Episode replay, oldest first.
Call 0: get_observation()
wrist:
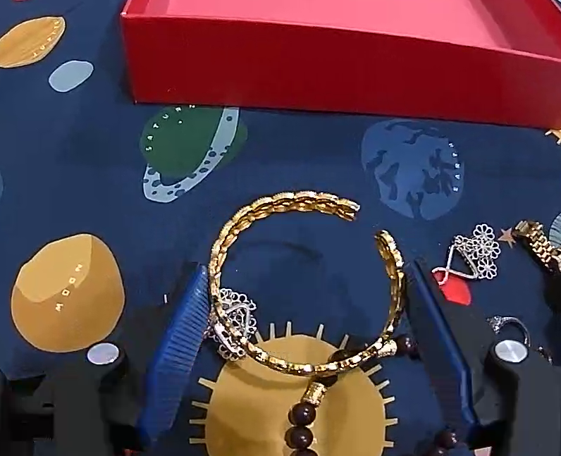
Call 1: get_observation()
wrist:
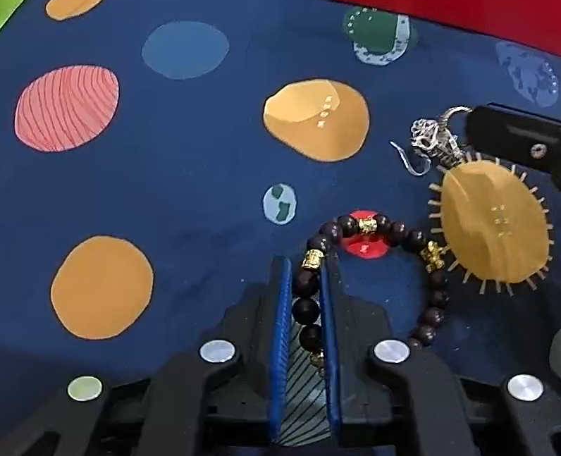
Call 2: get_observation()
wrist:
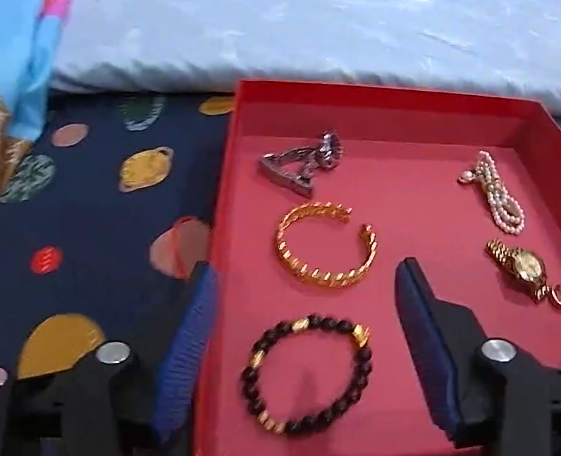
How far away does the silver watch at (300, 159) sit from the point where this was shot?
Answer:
11.8 inches
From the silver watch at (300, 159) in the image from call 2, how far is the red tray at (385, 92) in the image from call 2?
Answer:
3.1 inches
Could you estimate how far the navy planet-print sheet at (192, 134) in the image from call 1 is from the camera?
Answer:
6.6 inches
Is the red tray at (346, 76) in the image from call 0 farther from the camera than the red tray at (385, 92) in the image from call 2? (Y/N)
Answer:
N
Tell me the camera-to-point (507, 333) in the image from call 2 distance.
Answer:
8.6 inches
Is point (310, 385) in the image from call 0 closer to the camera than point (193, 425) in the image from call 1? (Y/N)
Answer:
N
